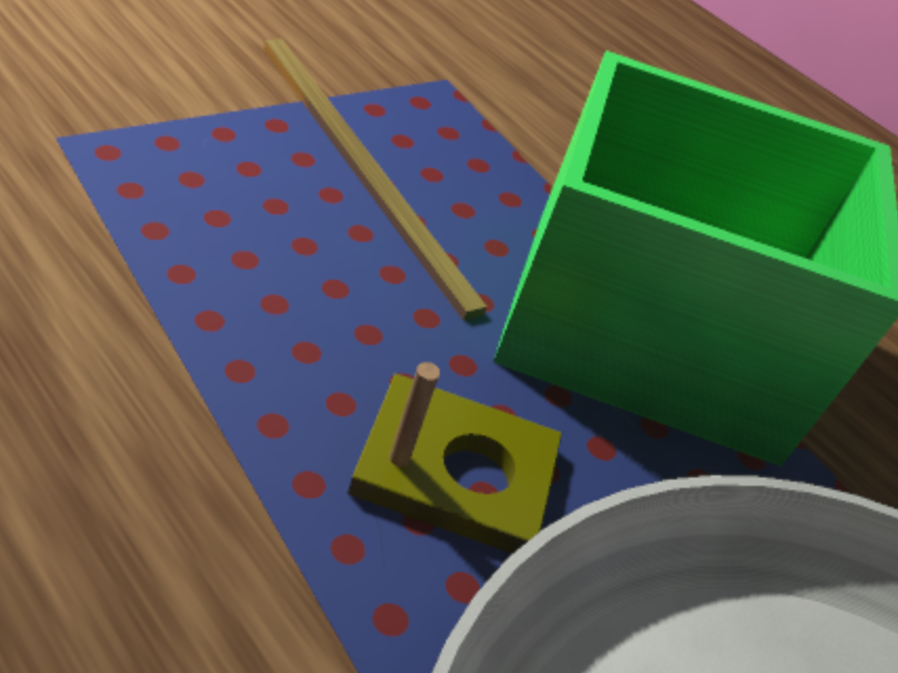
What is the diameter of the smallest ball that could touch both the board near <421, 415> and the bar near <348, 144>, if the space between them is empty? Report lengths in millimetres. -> ~53 millimetres
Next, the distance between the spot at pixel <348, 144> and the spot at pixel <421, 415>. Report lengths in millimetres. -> ~206 millimetres
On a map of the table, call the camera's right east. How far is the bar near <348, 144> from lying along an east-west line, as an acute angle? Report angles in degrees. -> ~60°
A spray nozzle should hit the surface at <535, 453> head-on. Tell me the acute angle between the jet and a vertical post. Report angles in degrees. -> ~0°
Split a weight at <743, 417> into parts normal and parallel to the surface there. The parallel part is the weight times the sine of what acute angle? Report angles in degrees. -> ~90°
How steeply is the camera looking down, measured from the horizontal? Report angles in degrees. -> ~43°
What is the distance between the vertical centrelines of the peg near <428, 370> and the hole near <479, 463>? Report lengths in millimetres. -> ~30 millimetres
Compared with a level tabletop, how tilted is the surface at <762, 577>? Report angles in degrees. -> ~28°
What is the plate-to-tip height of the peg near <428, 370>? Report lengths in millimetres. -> ~47 millimetres
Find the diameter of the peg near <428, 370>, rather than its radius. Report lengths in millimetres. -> ~8 millimetres
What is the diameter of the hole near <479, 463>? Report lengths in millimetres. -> ~28 millimetres
